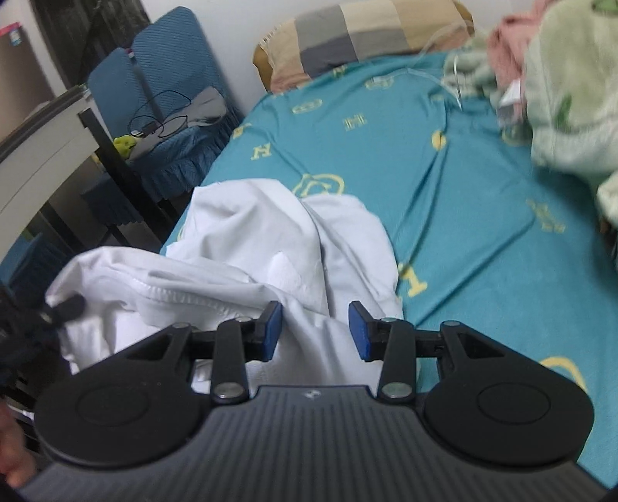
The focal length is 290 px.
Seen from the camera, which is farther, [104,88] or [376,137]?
[104,88]

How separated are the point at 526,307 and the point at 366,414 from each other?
20.6 centimetres

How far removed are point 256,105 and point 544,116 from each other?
32.61 inches

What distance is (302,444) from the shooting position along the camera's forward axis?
1.63 inches

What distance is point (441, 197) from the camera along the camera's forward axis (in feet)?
0.946

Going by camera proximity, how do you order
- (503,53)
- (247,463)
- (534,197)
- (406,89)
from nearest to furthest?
(247,463), (534,197), (503,53), (406,89)

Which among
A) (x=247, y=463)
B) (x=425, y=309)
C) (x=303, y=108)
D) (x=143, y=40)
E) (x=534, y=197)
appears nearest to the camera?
(x=247, y=463)

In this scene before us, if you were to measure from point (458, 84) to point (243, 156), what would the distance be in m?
0.495

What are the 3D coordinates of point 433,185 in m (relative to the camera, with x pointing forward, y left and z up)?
(0.294, -0.130, 0.061)

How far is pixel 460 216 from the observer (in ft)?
0.859

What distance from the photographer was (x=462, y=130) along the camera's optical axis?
376 mm

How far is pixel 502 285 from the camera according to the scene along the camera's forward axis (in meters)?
0.199

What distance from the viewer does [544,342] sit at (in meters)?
0.154

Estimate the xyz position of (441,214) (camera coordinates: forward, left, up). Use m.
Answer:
(0.270, -0.128, 0.026)

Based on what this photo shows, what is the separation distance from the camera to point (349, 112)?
525 mm

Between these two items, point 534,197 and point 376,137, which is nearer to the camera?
point 534,197

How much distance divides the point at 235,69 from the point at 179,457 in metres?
1.350

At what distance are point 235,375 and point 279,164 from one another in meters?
0.436

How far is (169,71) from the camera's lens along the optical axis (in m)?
1.025

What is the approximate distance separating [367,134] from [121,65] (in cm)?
131.0

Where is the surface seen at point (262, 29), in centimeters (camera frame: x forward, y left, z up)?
(92.8, 21.4, 86.1)

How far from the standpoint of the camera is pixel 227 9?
86.6 centimetres
